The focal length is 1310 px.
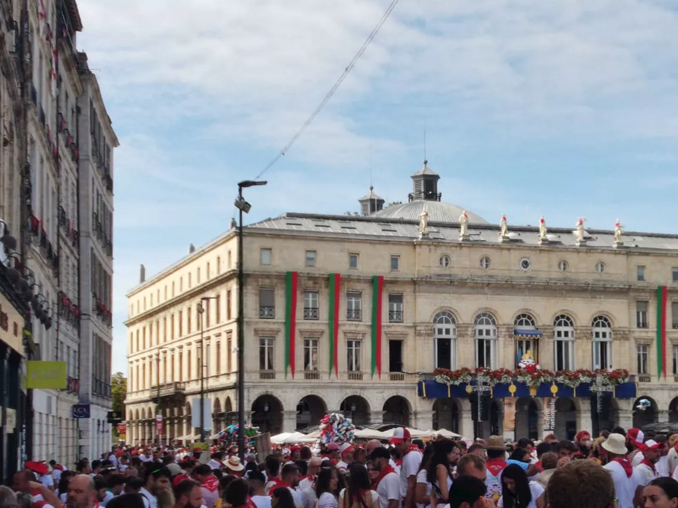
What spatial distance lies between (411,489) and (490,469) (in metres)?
1.30

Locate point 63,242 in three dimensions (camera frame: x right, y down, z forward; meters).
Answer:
(-8.28, -0.36, 39.44)

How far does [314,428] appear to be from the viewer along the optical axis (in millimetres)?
56500

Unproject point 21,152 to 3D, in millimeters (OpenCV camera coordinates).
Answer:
(-6559, -2090, 27094)

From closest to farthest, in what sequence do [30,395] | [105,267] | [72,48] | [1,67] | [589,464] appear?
[589,464] → [1,67] → [30,395] → [72,48] → [105,267]

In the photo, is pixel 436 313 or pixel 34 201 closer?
pixel 34 201

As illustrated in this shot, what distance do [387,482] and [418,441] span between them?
70.2 feet

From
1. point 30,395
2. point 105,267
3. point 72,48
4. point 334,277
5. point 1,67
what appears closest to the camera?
point 1,67

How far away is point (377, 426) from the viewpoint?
69.2 meters

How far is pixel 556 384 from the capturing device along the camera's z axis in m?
79.6

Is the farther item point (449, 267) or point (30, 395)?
point (449, 267)

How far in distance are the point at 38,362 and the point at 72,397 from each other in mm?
17094

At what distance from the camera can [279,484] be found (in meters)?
14.6

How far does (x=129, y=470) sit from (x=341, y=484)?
13.0 ft

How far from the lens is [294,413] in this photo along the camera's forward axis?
7462 centimetres

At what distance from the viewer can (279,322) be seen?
7575 cm

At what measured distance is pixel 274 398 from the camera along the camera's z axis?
7581 centimetres

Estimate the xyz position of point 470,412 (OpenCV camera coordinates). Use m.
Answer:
(7.82, 9.44, 78.19)

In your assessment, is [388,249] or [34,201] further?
[388,249]

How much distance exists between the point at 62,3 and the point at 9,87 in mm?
18238

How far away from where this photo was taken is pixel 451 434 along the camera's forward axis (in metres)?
55.9

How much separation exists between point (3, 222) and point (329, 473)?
30.4ft

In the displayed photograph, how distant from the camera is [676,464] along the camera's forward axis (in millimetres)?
13414
